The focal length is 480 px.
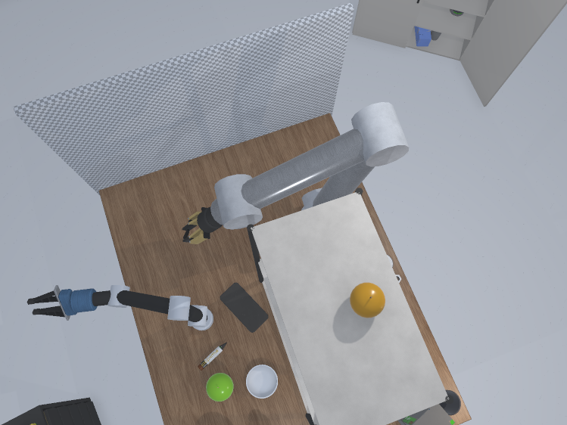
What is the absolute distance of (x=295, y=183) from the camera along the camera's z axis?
1.106m

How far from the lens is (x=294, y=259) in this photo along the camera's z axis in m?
0.938

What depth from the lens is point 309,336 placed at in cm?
89.3

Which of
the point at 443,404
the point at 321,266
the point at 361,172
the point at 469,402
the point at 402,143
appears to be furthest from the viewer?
the point at 469,402

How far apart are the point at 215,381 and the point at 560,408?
6.042 ft

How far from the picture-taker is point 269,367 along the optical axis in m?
1.426

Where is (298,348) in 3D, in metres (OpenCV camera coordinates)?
(0.028, 0.255, 0.885)

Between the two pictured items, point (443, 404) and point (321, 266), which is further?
point (443, 404)

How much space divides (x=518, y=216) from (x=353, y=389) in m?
2.095

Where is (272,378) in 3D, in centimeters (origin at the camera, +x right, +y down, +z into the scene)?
(-3.2, 50.2, 143.3)

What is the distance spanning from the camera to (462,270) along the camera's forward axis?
2492 millimetres

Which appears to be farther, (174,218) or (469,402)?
(469,402)

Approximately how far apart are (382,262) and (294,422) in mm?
717

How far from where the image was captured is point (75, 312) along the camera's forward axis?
1.357 m

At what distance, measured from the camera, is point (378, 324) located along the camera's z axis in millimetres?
900

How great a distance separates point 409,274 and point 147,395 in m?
1.439

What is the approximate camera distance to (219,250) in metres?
1.563
